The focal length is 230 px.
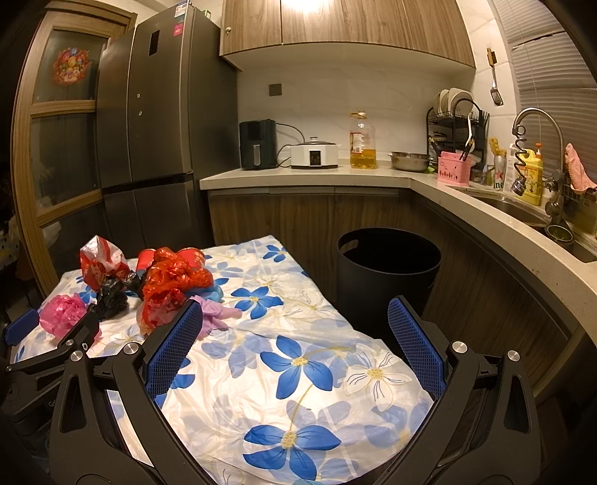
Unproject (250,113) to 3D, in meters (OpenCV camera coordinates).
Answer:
(-0.310, -0.840, 1.365)

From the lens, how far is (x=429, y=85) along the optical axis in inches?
43.43

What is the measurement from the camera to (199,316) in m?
0.107

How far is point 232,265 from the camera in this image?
552mm

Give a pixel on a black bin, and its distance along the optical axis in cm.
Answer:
(388, 276), 33.8 cm

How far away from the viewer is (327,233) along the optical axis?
1035 mm

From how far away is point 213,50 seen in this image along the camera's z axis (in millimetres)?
882

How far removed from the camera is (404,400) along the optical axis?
0.201 metres

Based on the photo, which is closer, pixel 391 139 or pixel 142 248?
pixel 142 248

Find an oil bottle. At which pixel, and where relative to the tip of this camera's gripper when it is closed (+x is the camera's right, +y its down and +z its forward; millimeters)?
[362,142], offset (371, -566, 1023)

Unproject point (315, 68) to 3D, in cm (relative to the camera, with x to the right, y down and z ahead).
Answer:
(12.8, -111.9, 119.5)

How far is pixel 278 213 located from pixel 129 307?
2.521ft

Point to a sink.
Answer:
[522, 209]

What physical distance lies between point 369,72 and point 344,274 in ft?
4.701

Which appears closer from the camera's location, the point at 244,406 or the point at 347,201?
the point at 244,406

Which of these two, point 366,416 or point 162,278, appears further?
point 162,278

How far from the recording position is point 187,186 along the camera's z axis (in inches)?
36.02

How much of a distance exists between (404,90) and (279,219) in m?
1.215

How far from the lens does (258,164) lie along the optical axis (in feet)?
3.979

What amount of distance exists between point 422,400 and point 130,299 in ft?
1.769

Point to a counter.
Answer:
(336, 175)
